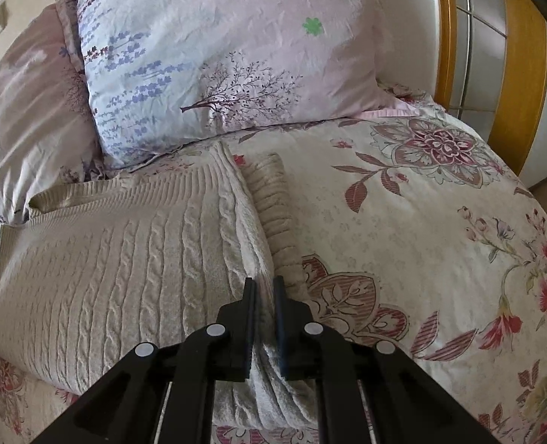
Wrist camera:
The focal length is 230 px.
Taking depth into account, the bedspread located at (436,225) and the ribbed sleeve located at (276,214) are 5 inches apart.
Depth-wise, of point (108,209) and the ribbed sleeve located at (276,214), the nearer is the ribbed sleeve located at (276,214).
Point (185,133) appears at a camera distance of 10 inches.
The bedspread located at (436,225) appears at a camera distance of 6 inches.
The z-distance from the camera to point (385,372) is 2 inches.
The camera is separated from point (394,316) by 5 inches.
